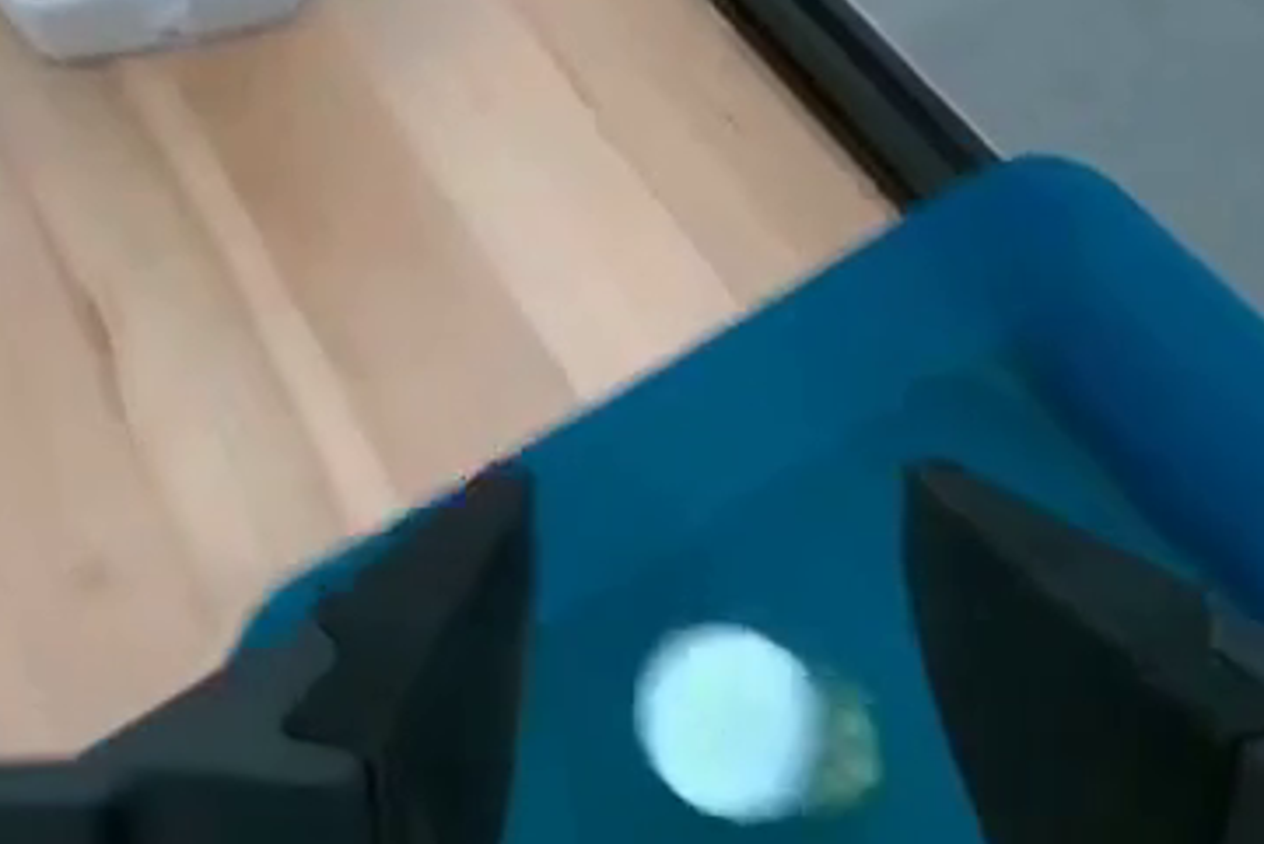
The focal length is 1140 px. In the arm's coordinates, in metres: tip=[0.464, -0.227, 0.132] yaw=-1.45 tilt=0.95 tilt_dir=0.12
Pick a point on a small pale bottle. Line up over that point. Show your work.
Small pale bottle: at (740, 723)
Where the gripper would land: (685, 803)
Error right in the image ≈ 0.012 m
Error up in the image ≈ 0.016 m
Image right, in the arm's axes = (cos(yaw), sin(yaw)) = (cos(-1.45), sin(-1.45)) = (0.121, -0.993)
Image up, in the arm's axes = (-sin(yaw), cos(yaw)) = (0.993, 0.121)
Move = error right * image right + error up * image up = 0.012 * (0.121, -0.993) + 0.016 * (0.993, 0.121) = (0.017, -0.010) m
New position = tip + move = (0.464, -0.227) + (0.017, -0.010) = (0.481, -0.237) m
Length of the move = sqrt(0.017^2 + (-0.010)^2) = 0.01972 m
Lined up before moving (within 0.02 m)? 0.01972 < 0.02, so yes
